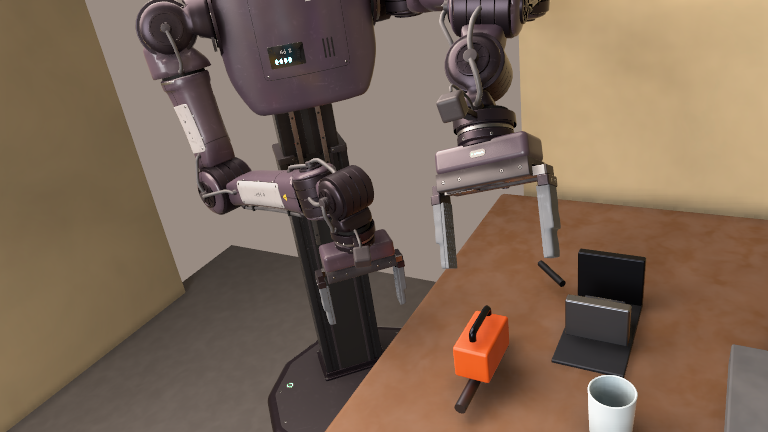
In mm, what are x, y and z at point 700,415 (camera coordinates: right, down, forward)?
(398, 251, 761)

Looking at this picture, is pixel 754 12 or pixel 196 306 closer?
pixel 754 12

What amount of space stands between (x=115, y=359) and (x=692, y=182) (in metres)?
2.079

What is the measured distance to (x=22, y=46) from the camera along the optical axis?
1.947 m

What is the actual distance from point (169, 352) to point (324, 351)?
954 millimetres

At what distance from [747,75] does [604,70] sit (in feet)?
0.786

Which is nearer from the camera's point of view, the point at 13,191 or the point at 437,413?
the point at 437,413

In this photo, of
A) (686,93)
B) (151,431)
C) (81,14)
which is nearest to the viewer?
(686,93)

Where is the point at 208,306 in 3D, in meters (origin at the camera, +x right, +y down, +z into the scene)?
(-0.741, 0.382, 2.555)

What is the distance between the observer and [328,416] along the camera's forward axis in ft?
5.093

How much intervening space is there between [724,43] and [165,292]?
2247 mm

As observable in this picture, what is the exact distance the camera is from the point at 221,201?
112.0 centimetres

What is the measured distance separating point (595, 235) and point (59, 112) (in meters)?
1.819

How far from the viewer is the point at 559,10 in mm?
1156

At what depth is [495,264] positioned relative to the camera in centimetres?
112.8

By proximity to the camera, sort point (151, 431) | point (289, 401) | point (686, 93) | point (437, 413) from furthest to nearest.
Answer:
point (151, 431) > point (289, 401) > point (686, 93) > point (437, 413)

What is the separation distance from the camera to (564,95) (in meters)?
1.228

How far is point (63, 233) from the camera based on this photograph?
7.033 ft

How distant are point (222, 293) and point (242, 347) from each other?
1.390 feet

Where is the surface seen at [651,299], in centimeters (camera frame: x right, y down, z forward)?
(43.2, 13.5, 97.6)

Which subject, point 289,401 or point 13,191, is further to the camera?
point 13,191

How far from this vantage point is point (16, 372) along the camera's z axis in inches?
80.78

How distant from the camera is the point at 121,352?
235.1 cm
